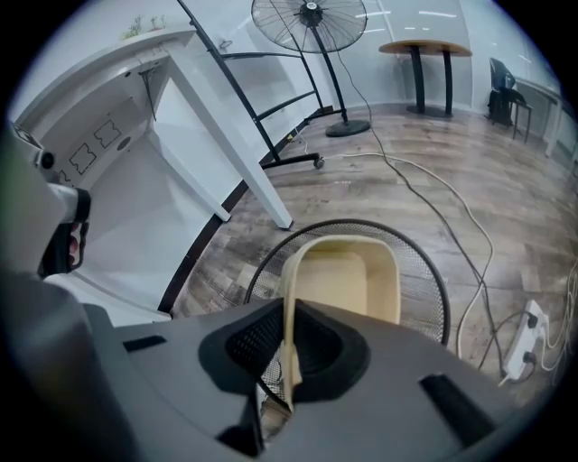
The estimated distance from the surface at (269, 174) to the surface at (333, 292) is 105.5 centimetres.
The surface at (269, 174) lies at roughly 102.9 centimetres from the camera.
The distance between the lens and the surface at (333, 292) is 14.0 centimetres.
